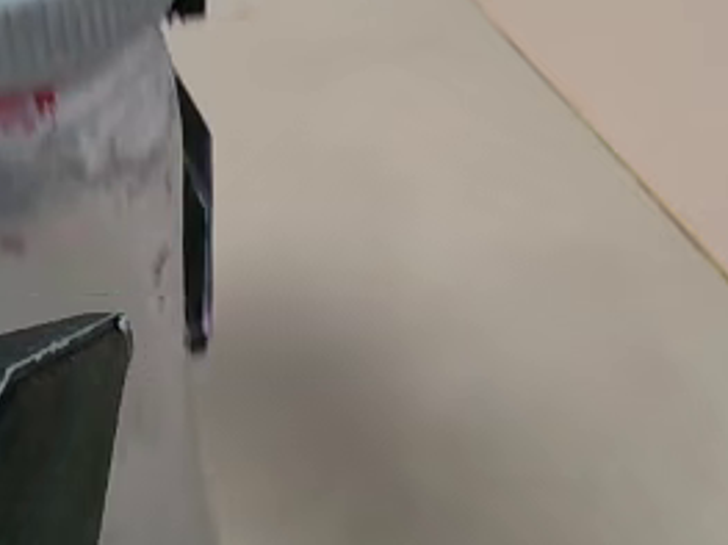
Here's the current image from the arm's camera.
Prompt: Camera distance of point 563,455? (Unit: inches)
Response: approximately 13.1 in

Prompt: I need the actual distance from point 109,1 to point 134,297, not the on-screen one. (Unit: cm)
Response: approximately 4.1 cm

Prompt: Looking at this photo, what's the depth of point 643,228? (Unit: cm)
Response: approximately 42.7 cm

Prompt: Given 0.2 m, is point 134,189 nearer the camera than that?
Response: yep

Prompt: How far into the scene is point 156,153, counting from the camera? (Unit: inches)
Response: approximately 5.7 in

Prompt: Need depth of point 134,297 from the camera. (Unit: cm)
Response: approximately 14.8 cm

